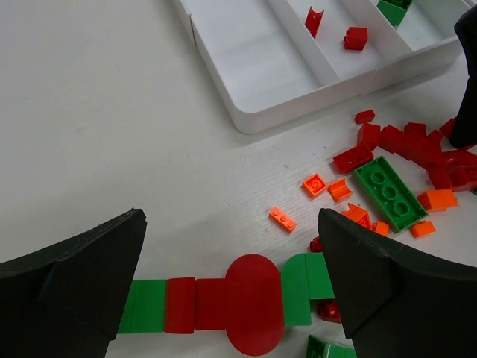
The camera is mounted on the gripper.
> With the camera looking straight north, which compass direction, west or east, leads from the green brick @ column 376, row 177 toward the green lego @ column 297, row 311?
west
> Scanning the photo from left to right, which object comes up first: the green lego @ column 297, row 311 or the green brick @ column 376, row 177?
the green lego
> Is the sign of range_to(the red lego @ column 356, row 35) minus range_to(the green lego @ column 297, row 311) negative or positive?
positive
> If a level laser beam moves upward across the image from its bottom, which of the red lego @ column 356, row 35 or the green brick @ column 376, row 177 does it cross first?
the green brick
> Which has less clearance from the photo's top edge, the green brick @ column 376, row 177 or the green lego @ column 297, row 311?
the green brick
